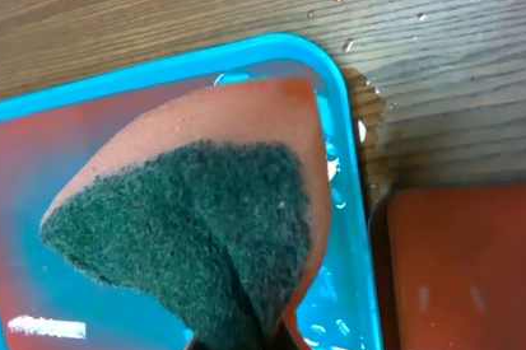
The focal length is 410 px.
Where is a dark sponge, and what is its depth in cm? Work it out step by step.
Pixel: (185, 229)
Edge pixels: (151, 294), (251, 144)
Span in pixels = √((251 − 151)² + (294 − 144)²) = 180 px
Real span ≈ 3.2 cm
Distance = focal length × real span / span in pixels = 410 × 3.2 / 180 = 7.3 cm
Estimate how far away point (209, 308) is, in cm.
6.9
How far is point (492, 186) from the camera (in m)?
0.245
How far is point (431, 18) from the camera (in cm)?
24.4
